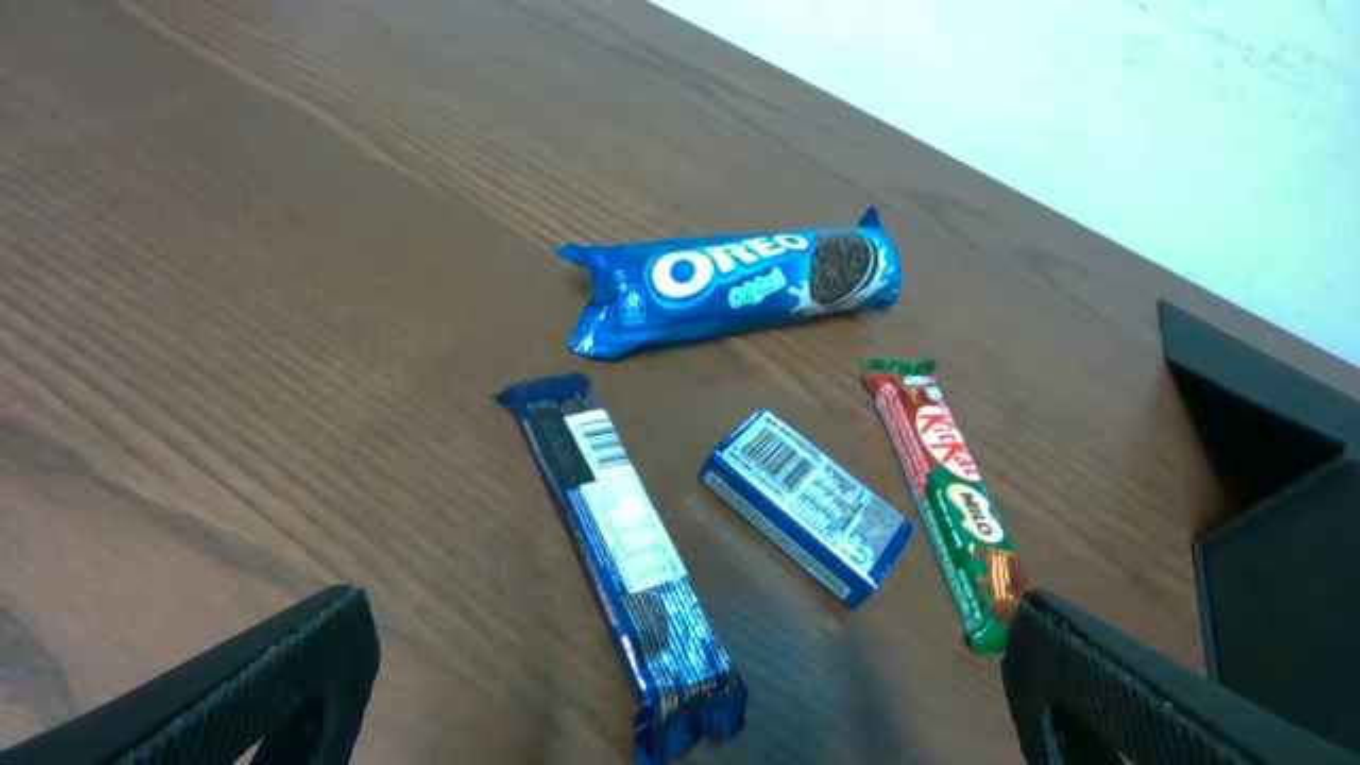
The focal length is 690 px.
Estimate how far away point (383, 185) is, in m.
0.336
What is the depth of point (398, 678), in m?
0.199
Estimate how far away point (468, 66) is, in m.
0.433
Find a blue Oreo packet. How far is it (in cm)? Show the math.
Pixel: (702, 287)
Opposite edges: (727, 236), (739, 331)
Apparent span = √((739 − 727)² + (331 − 236)²) = 96 px
Real span ≈ 4.4 cm
Distance = focal length × real span / apparent span = 690 × 4.4 / 96 = 31.6 cm
